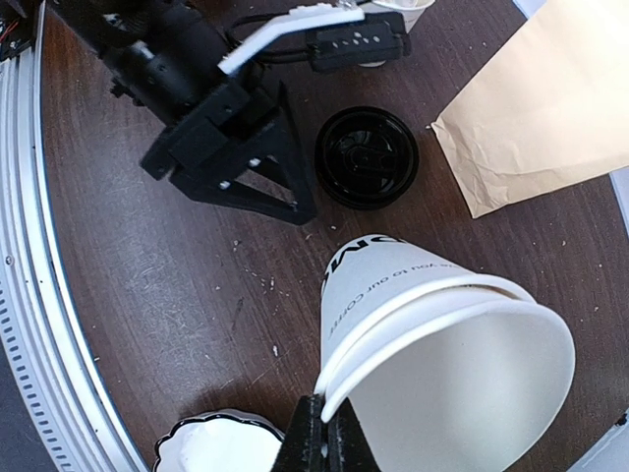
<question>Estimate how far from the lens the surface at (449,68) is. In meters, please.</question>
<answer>around 0.349 metres</answer>
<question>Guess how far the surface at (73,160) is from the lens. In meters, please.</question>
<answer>around 0.286 metres</answer>
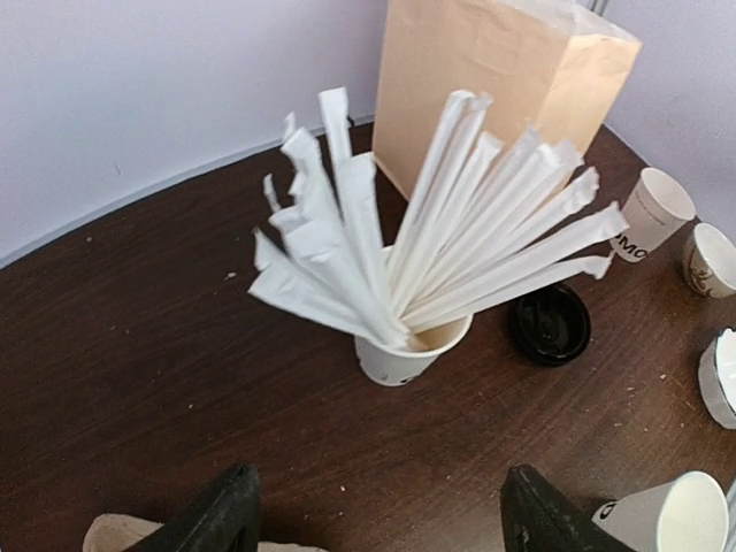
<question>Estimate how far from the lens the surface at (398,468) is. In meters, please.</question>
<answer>around 0.303 metres</answer>
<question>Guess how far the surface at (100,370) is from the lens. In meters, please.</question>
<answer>around 0.312 metres</answer>
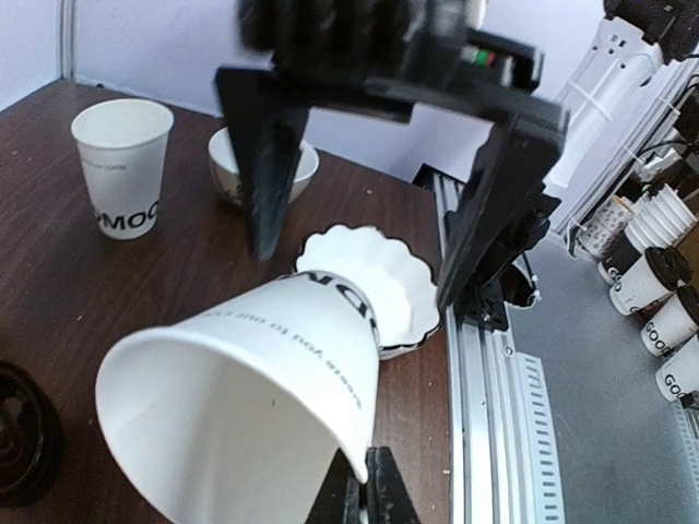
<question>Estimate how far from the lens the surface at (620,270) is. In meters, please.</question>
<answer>around 0.565 metres</answer>
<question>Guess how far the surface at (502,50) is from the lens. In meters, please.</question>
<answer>around 0.100 metres</answer>
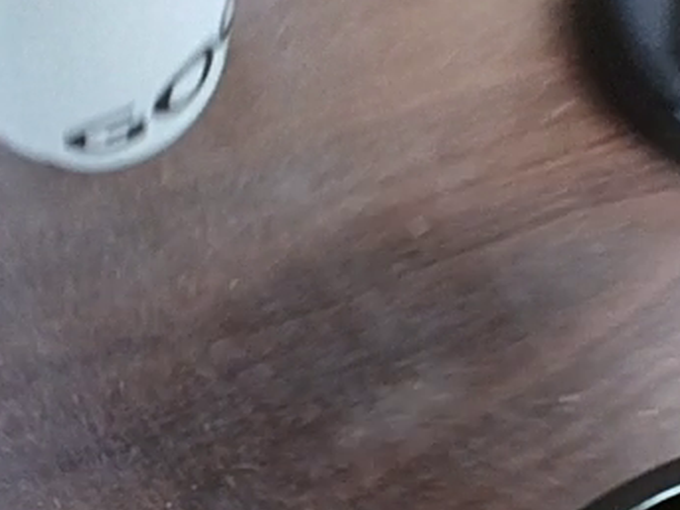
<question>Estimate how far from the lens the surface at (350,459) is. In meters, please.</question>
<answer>around 0.148 metres</answer>
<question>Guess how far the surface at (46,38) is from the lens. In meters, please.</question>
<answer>around 0.091 metres</answer>
